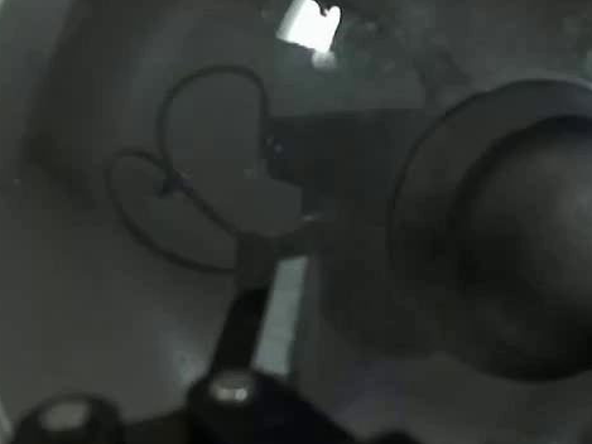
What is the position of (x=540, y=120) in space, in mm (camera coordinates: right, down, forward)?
(45, -19, 166)

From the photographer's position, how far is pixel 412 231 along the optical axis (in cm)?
17.7

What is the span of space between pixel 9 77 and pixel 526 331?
0.415 ft

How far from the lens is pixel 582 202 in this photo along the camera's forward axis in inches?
6.18

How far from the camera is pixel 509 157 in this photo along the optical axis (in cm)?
16.4

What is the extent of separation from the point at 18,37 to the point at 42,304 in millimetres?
61

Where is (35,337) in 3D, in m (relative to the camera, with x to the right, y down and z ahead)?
(-0.059, 0.026, 0.221)

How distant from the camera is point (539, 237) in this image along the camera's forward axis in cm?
15.9

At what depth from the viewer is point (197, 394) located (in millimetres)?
118

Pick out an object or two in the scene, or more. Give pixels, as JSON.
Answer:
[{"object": "lid", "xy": [154, 51]}]

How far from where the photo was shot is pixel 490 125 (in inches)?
6.73

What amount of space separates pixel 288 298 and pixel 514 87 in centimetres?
6.7

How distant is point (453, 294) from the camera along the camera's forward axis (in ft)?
0.553

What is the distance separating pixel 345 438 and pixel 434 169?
0.080 meters

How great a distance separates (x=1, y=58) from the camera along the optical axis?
0.689ft
